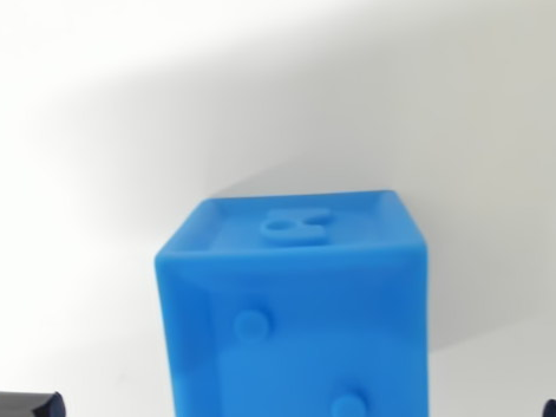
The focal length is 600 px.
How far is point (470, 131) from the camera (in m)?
0.156
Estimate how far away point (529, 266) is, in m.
0.166
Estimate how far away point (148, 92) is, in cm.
15.4
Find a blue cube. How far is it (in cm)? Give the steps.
Position in the image: (295, 294)
Edges: (168, 344), (425, 335)
Apparent span = sqrt((425 - 168)**2 + (344 - 335)**2) = 257 px
Physical span ~ 5.0 cm
Depth = focal length * physical span / apparent span = 600 * 5.0 / 257 = 11.7 cm
